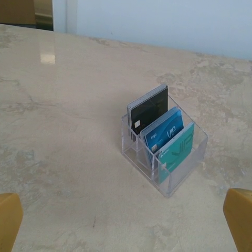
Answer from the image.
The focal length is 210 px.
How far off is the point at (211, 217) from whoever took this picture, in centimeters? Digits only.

29.1

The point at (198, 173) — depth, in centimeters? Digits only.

33.2

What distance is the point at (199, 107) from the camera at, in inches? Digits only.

17.0

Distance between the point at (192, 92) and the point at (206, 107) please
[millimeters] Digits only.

46

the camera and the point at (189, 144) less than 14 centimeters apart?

No.

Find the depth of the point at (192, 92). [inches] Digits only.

18.1

